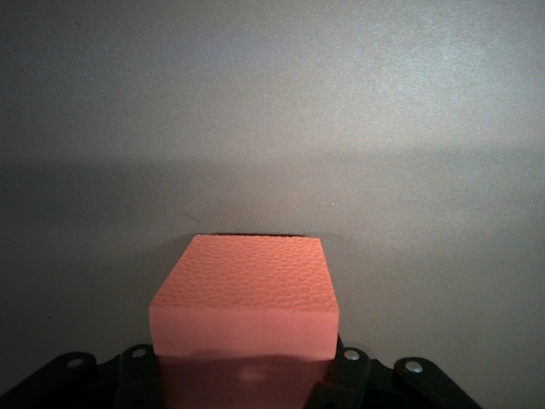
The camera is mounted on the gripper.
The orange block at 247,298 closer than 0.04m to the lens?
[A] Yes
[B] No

B

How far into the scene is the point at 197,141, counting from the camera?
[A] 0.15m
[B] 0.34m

A

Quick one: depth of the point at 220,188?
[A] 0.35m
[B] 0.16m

B

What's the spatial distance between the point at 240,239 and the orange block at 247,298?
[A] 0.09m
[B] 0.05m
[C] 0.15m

B

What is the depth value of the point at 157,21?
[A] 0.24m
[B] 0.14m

B

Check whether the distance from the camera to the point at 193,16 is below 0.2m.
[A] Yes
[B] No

A

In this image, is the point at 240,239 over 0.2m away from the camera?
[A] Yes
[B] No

B

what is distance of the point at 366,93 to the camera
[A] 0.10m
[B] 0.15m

B

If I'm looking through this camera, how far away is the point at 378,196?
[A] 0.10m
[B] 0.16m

B

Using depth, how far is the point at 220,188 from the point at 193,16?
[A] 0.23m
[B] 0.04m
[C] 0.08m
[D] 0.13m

C

